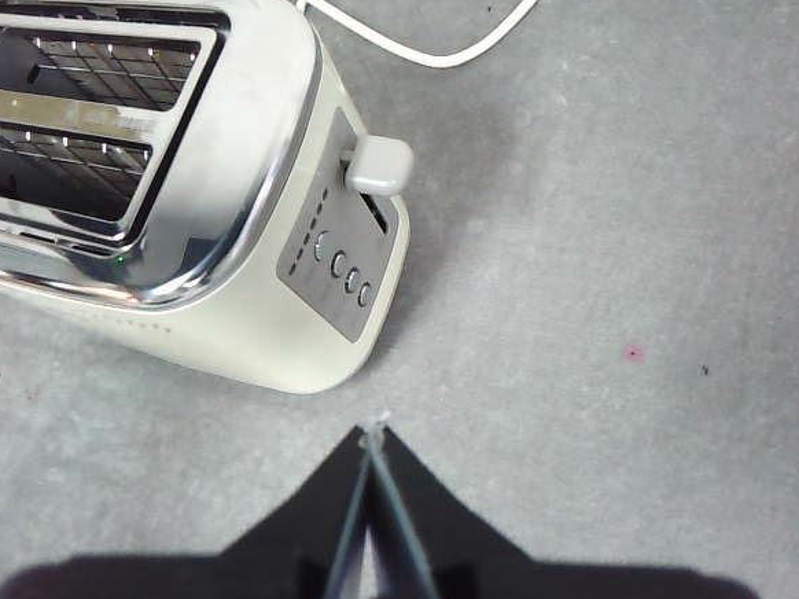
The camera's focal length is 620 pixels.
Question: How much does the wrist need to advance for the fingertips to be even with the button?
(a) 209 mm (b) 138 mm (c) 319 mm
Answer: a

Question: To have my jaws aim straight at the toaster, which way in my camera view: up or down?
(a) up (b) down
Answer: a

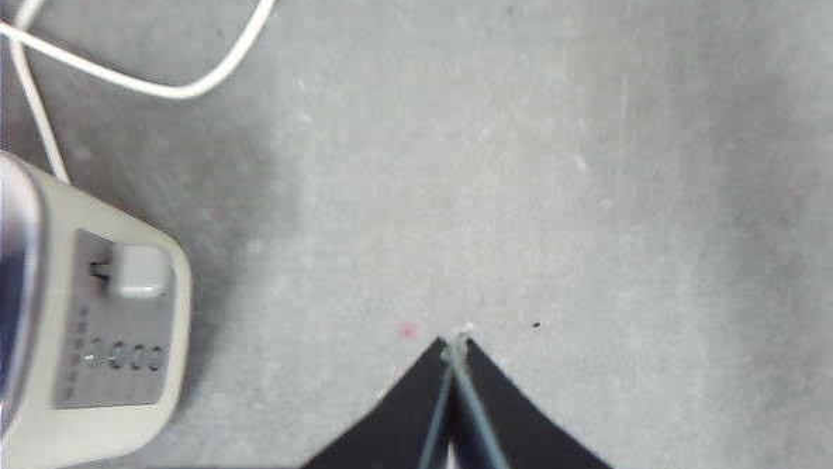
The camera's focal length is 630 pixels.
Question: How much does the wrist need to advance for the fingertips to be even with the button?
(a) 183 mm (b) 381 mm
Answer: a

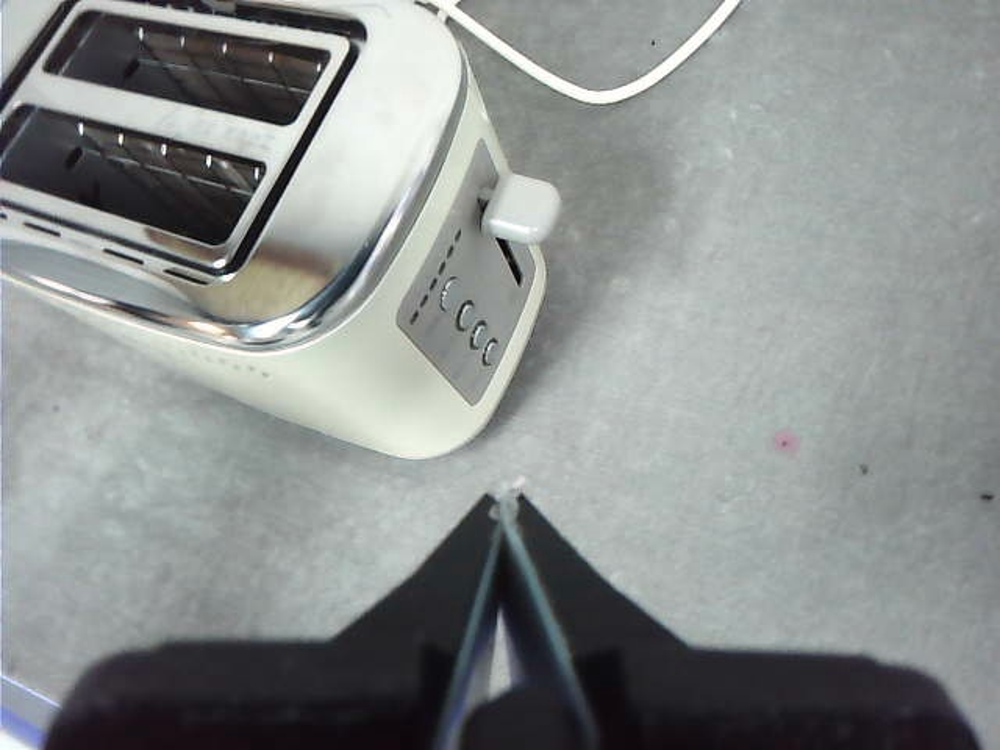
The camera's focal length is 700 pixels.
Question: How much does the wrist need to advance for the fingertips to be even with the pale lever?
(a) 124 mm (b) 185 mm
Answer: b

